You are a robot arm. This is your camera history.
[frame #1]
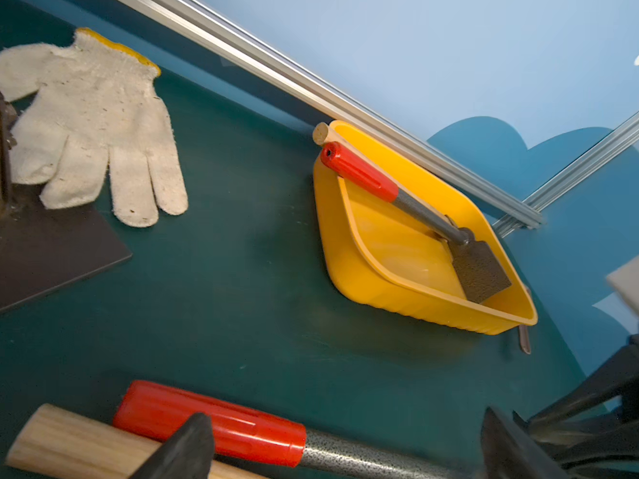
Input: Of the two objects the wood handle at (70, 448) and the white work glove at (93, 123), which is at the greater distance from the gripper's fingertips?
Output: The white work glove
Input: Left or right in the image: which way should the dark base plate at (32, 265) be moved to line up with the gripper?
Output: Right
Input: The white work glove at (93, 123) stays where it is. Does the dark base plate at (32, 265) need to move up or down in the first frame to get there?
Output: Up
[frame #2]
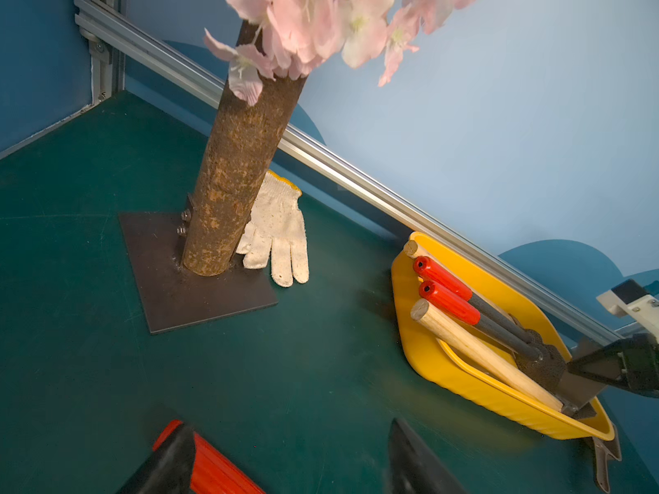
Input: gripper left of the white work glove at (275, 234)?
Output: No
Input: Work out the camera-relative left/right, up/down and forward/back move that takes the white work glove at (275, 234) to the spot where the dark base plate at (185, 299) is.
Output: Left by 83 millimetres; down by 73 millimetres; back by 117 millimetres
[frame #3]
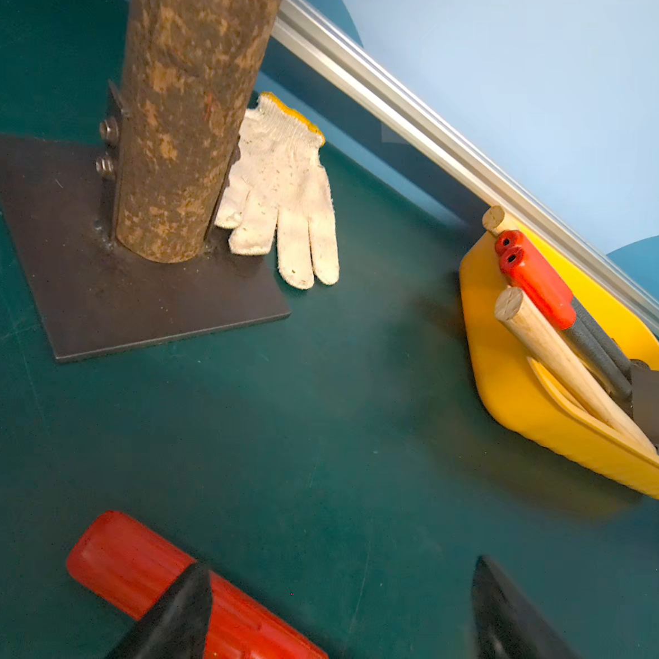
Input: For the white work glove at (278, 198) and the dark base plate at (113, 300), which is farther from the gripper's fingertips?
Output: The white work glove
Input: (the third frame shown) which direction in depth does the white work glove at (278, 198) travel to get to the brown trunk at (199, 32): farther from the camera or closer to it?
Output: Closer
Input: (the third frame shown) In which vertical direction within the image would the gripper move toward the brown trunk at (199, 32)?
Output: Up
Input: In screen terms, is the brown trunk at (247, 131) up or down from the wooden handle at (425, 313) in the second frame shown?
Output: Up
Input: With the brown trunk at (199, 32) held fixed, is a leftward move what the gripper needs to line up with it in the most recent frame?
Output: Yes
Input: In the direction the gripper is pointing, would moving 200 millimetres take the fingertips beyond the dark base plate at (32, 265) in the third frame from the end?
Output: Yes
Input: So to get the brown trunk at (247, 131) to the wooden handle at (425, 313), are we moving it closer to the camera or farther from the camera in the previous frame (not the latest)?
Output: Farther
